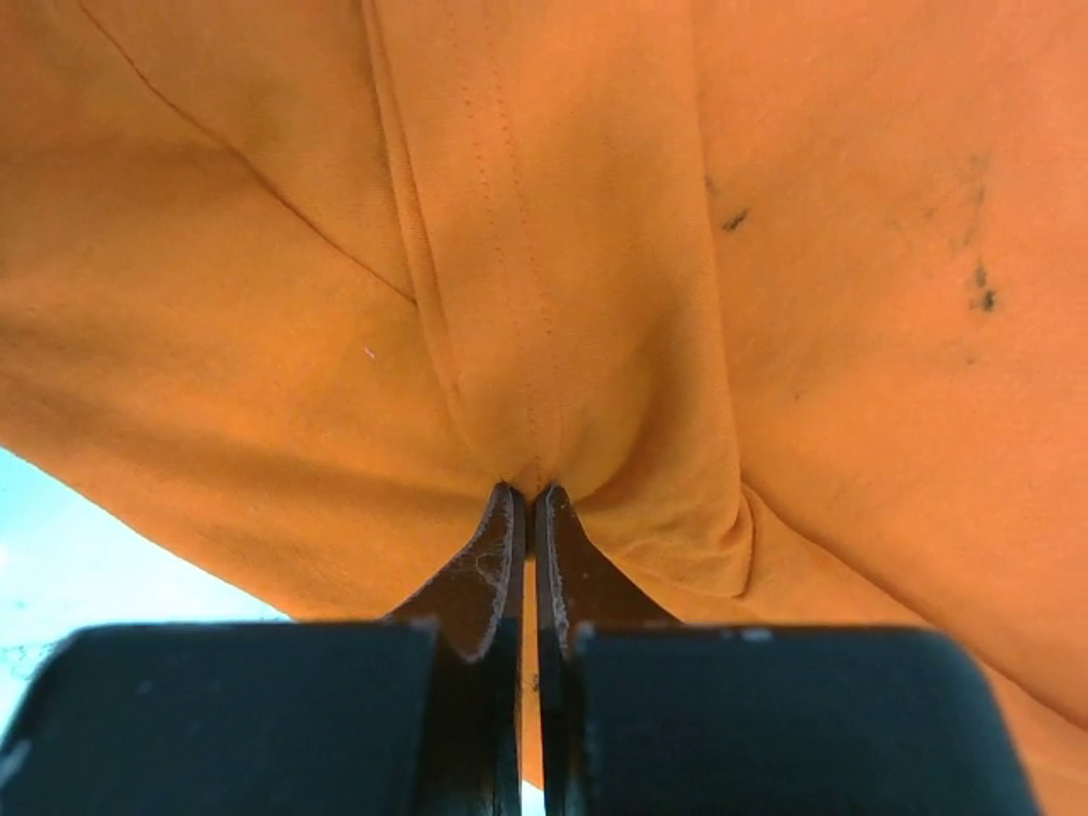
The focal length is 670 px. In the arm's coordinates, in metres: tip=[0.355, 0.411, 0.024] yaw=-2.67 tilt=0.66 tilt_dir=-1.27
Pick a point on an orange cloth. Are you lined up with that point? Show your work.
Orange cloth: pixel (349, 264)
Going straight down, the gripper lands at: (530, 496)
Gap right in the image ≈ -0.037 m
Gap up in the image ≈ 0.053 m
Image right, in the arm's axes = (cos(yaw), sin(yaw)) = (cos(-2.67), sin(-2.67)) = (-0.891, -0.454)
Image up, in the arm's axes = (-sin(yaw), cos(yaw)) = (0.454, -0.891)
Move = gap right * image right + gap up * image up = -0.037 * (-0.891, -0.454) + 0.053 * (0.454, -0.891) = (0.057, -0.030) m
Goal = tip + move = (0.355, 0.411) + (0.057, -0.030) = (0.412, 0.381) m
Length of the move = sqrt(0.057^2 + (-0.030)^2) = 0.064 m
Lined up (within 0.02 m)? 0.064 >= 0.02, so no
